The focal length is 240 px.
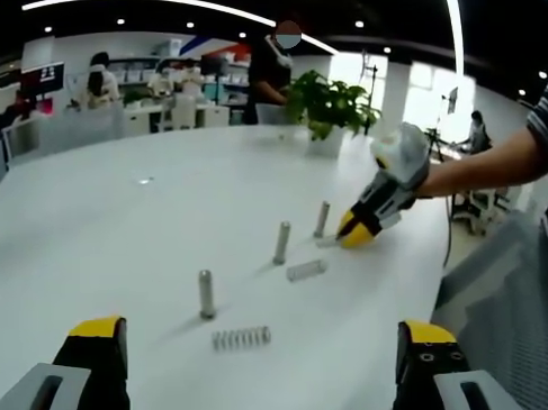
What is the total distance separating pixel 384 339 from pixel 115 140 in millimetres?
1159

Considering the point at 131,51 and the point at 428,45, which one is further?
the point at 131,51

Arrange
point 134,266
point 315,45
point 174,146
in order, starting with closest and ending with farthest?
1. point 134,266
2. point 174,146
3. point 315,45

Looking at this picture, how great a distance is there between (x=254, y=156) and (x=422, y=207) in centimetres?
53.8

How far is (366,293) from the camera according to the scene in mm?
265

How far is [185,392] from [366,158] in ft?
3.422

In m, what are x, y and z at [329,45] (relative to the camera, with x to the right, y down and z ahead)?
(1.342, -3.844, 4.707)

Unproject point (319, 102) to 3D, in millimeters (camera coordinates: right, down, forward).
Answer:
(169, -383, 826)

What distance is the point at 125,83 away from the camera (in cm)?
386.7

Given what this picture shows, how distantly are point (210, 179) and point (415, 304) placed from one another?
48.2cm

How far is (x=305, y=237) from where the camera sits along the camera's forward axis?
1.207 ft

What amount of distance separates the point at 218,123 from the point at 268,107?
188.5cm

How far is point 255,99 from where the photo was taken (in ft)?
4.960

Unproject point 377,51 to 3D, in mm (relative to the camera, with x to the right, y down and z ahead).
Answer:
(2329, -3461, 4170)

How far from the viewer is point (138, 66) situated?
3.898m

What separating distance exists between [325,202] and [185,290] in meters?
0.229

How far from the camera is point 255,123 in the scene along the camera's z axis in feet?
5.200

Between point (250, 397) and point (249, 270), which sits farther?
point (249, 270)

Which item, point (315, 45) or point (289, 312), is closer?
point (289, 312)

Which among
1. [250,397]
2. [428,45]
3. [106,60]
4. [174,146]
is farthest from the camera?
[428,45]

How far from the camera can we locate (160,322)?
19.3 cm

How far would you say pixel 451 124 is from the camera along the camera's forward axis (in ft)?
10.502

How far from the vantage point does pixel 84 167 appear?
1.813 ft
